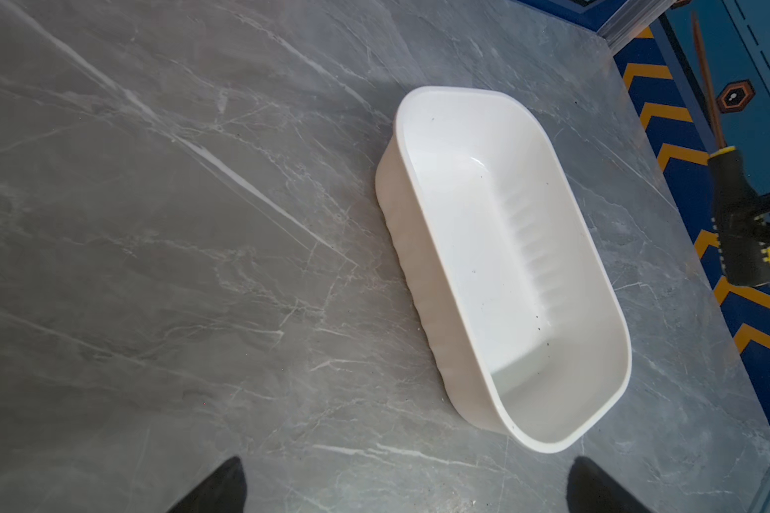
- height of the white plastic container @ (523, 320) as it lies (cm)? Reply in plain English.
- It's 6.4 centimetres tall.
